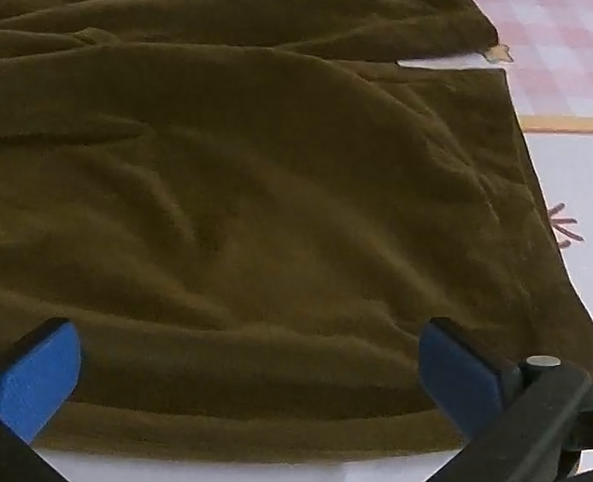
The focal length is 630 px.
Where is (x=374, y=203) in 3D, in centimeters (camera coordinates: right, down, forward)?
(3.2, -1.5, 25.9)

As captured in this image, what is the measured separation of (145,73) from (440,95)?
0.461 ft

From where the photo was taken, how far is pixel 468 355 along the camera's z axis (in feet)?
0.36

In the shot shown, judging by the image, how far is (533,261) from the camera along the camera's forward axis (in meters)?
0.24

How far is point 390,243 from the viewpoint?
250 millimetres

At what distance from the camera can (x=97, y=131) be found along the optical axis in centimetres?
27.4

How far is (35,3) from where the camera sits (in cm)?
33.6

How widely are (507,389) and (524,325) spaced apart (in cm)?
14.4

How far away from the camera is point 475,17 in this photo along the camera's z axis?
0.35m

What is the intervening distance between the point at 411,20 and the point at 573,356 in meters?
0.22

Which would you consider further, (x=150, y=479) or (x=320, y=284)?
(x=320, y=284)

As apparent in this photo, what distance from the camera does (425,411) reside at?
208 millimetres

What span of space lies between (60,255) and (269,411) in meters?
0.10

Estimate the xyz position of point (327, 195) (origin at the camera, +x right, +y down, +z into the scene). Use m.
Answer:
(0.013, -0.019, 0.261)

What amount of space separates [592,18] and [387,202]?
0.26m

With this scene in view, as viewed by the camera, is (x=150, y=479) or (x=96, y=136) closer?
(x=150, y=479)

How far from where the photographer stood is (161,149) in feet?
0.90

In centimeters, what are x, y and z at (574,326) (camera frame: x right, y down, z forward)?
(10.5, 3.4, 22.4)

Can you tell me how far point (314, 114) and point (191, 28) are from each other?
94mm

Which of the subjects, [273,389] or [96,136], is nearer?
[273,389]

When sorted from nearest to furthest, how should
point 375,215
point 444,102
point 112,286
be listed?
point 112,286 → point 375,215 → point 444,102

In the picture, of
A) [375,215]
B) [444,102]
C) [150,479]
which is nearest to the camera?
[150,479]

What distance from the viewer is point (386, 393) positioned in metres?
0.21
